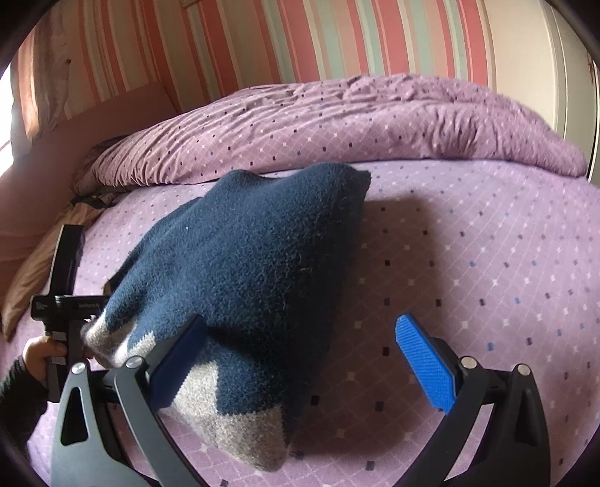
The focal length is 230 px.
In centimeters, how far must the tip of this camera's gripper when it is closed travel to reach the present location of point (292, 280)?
2.1

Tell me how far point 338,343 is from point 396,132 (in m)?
0.408

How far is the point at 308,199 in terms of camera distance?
0.646 feet

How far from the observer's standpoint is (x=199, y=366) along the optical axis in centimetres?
11.4

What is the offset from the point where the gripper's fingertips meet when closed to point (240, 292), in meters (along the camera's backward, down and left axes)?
(-0.003, -0.010, 0.036)

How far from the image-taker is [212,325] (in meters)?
0.119

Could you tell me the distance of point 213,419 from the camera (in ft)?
0.316

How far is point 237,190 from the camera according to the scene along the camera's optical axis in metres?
0.255

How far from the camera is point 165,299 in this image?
0.141 meters

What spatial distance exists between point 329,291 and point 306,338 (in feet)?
0.139

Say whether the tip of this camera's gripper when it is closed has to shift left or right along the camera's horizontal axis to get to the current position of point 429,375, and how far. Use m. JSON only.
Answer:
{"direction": "right", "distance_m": 0.051}

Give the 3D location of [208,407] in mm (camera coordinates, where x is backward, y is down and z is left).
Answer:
(-100, 91, 52)

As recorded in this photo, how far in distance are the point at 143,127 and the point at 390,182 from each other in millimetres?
1540

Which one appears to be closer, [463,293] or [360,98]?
[463,293]

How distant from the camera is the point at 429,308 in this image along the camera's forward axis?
19.3 cm

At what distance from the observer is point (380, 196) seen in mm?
339

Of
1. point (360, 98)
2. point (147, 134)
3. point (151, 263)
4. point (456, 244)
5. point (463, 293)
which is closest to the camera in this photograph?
point (151, 263)

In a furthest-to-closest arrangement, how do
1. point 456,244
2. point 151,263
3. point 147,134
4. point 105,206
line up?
1. point 105,206
2. point 147,134
3. point 456,244
4. point 151,263

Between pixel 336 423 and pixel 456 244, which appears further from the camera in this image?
pixel 456 244

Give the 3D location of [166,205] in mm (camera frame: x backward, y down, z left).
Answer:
(-496, -102, 329)

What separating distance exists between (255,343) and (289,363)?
23 millimetres

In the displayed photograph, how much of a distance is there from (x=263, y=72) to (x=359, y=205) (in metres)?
1.386

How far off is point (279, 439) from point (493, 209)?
39.1cm

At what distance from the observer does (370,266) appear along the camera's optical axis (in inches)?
9.71

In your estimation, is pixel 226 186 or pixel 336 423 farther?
pixel 226 186

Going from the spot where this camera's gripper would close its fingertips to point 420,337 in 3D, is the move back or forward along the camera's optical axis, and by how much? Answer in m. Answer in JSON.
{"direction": "back", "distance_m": 0.043}

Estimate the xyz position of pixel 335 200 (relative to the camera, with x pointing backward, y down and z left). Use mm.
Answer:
(-205, -42, -31)
